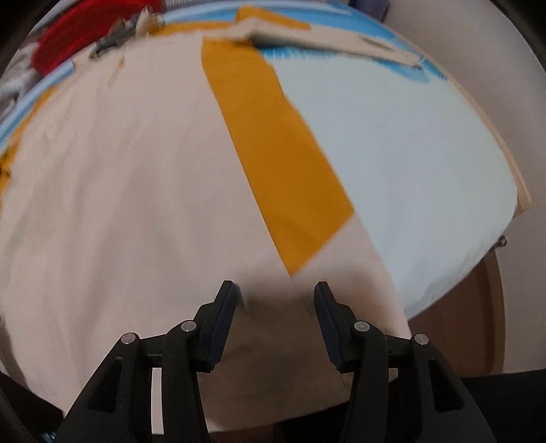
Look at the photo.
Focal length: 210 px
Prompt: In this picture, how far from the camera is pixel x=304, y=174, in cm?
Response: Roughly 16.7 cm from the viewpoint.

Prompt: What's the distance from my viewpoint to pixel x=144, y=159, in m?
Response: Roughly 0.153 m from the viewpoint.

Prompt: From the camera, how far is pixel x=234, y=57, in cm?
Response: The camera is 22.4 cm from pixel x=234, y=57.

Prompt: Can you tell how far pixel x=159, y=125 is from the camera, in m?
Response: It's 0.167 m away.

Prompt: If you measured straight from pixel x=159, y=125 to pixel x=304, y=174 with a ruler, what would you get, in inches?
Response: Approximately 5.9 in.

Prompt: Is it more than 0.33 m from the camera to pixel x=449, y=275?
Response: no

